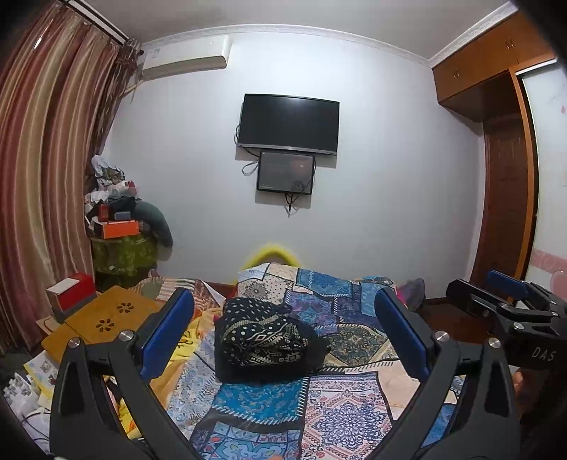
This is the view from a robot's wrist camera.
1. What's the depth to the point at (398, 203)? A rough figure will do.
Depth: 1.6 m.
2. Need depth of the point at (213, 310) from the camera. A rough figure will do.
It's about 0.8 m away.
3. Does the point at (302, 212) appear deeper in the image than the point at (336, 363)? (yes/no)
yes
